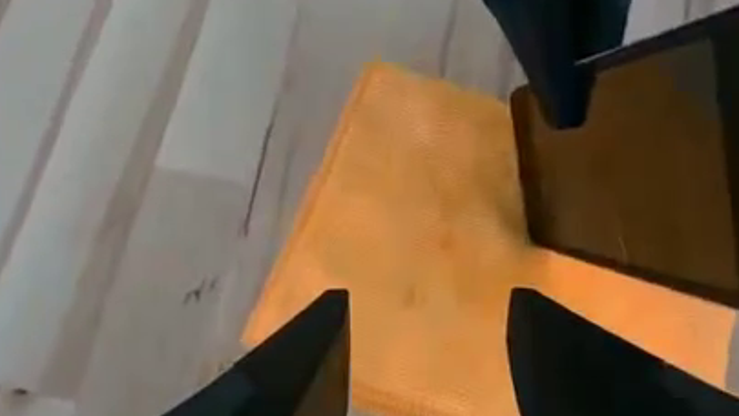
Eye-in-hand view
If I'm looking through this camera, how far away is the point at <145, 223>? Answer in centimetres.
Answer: ~26.2cm
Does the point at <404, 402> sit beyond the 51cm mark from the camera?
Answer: no
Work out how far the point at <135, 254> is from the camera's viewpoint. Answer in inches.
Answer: ~10.1in
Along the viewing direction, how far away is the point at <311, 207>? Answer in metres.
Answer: ~0.270m
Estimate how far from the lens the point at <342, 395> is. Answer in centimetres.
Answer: ~9.2cm
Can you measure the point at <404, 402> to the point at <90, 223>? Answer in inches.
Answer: ~6.1in
